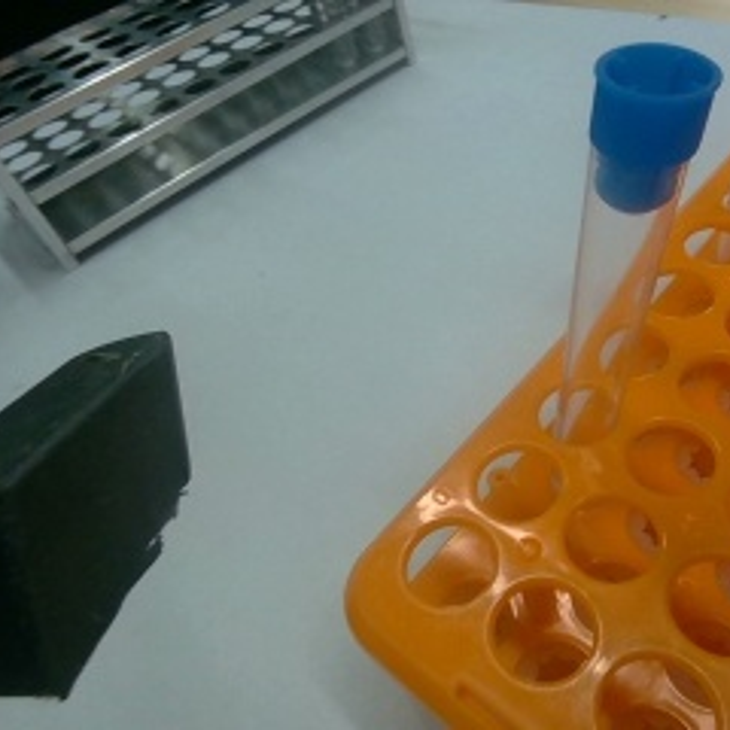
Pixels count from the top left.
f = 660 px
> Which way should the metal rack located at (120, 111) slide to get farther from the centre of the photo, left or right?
left
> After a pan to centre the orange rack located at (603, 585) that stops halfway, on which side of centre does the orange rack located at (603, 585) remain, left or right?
right
